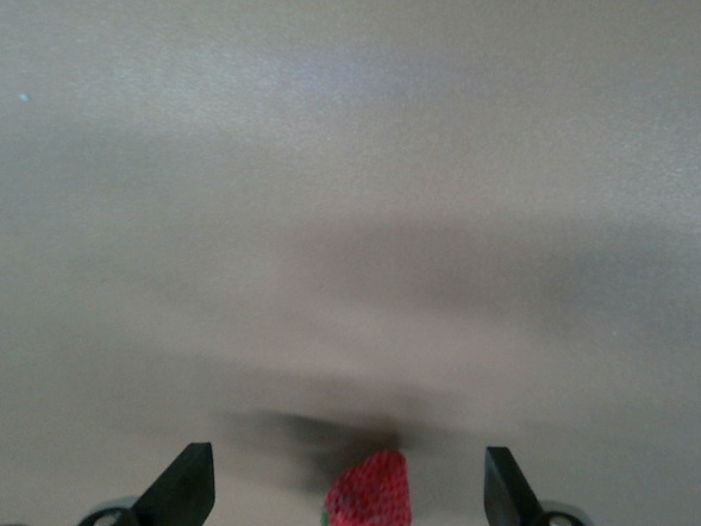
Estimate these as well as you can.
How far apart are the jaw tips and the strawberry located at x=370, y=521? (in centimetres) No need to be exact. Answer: Approx. 2cm.
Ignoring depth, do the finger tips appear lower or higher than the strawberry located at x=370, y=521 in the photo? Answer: Higher.
